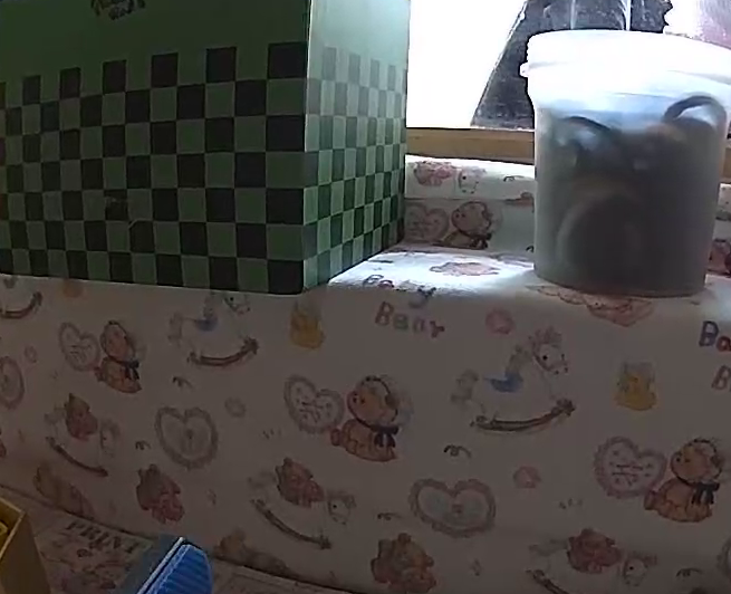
depth to the point at (294, 571) = 32 centimetres.
the point at (613, 268) depth from viewpoint = 26 centimetres.
the point at (82, 500) distance from the point at (294, 571) = 14 centimetres.
the point at (617, 565) depth (from camera) = 26 centimetres.
the point at (82, 500) camera depth = 36 centimetres.
more distant of the point at (169, 49) / the point at (6, 164) = The point at (6, 164).
camera depth of the point at (661, 429) = 24 centimetres.
